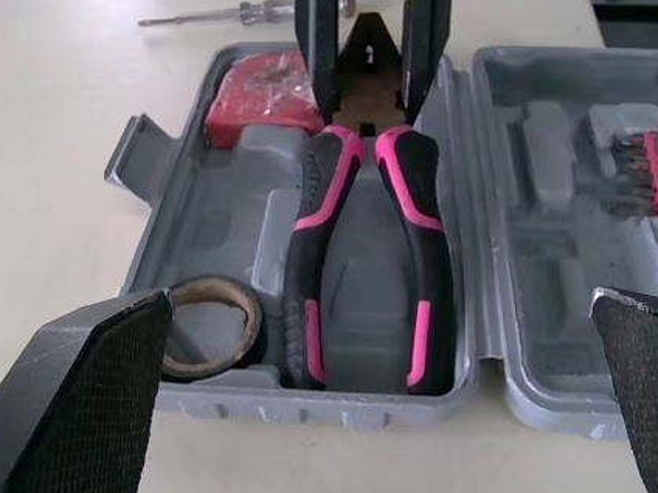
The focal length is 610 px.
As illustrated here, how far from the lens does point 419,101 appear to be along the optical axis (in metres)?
0.231

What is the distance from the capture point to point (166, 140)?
0.852ft

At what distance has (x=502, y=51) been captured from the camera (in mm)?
298

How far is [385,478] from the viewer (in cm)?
18.3

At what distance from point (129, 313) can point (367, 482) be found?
0.401ft

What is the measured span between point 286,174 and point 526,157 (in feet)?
0.332

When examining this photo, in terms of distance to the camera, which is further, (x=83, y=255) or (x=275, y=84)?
(x=275, y=84)

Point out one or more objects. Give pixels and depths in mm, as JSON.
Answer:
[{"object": "screwdriver", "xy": [241, 13], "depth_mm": 365}, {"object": "pliers", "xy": [312, 239], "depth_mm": 212}, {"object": "tape roll", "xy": [210, 368], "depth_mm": 193}, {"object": "red tape measure", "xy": [263, 90], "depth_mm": 285}]

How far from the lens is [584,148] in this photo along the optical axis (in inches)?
10.58

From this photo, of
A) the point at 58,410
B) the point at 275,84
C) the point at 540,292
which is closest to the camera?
the point at 58,410

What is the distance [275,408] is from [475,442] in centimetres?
6.3

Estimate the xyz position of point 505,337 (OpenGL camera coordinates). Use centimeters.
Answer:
(5.5, -2.8, -19.1)

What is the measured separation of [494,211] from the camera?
22.8 centimetres

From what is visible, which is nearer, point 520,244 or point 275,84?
point 520,244

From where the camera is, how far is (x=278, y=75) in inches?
11.50

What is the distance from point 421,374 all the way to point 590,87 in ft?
0.622

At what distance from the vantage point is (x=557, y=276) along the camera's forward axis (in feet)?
0.725

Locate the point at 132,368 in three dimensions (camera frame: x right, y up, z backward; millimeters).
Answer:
(-27, -17, -83)
